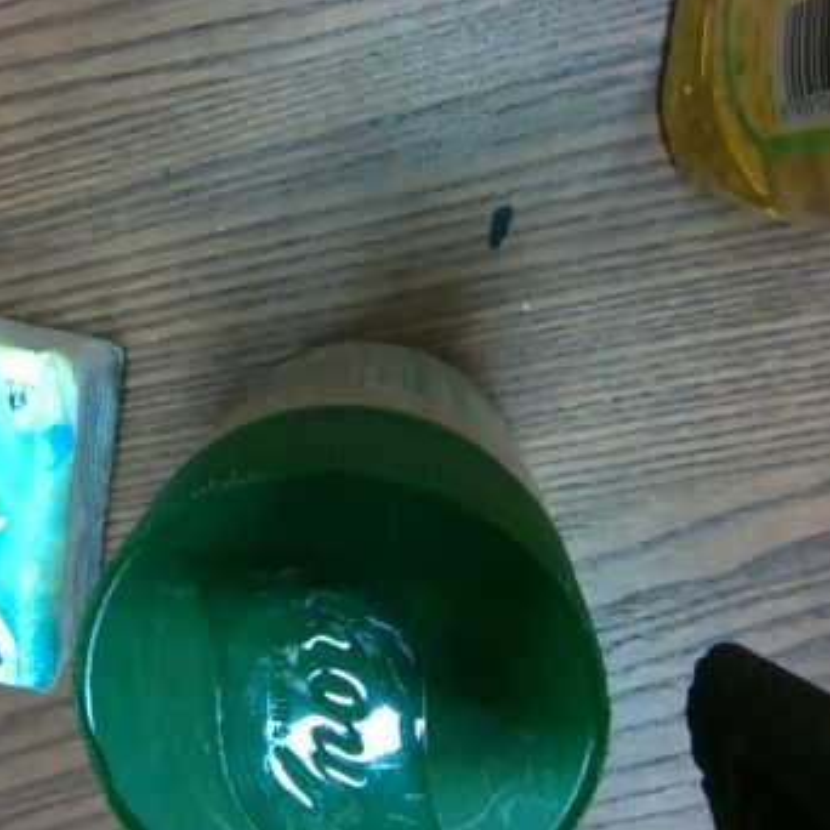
Q1. In the tool frame, where vertically is the green-lidded jar located at (343,673) compared with the gripper's line of pointing?
A1. 3 mm up.

